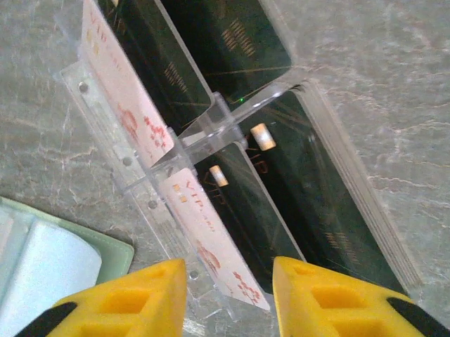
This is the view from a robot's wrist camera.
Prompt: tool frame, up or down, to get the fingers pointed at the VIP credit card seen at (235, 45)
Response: Up.

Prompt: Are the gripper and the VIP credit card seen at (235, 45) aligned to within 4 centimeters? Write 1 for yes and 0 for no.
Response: 0

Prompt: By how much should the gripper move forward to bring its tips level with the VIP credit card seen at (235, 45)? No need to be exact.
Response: About 5 centimeters.

